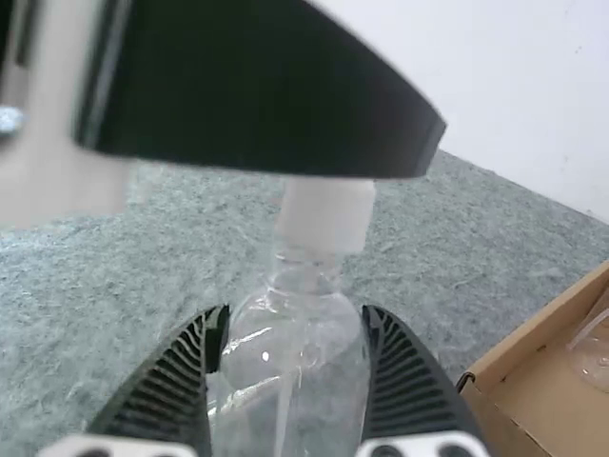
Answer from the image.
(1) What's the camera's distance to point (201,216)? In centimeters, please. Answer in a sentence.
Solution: Looking through the camera, point (201,216) is about 31.4 centimeters away.
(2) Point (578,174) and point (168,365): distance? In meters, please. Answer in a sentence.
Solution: Between point (578,174) and point (168,365), the distance is 0.427 meters.
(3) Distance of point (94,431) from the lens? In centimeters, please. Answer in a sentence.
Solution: In camera coordinates, point (94,431) has a depth of 7.5 centimeters.
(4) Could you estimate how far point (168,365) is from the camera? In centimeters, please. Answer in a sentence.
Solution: Point (168,365) has a depth from the camera of 9.5 centimeters.
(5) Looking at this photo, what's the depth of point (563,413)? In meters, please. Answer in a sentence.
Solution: In this image, the depth of point (563,413) is roughly 0.241 meters.
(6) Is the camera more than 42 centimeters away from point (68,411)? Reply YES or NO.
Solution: NO
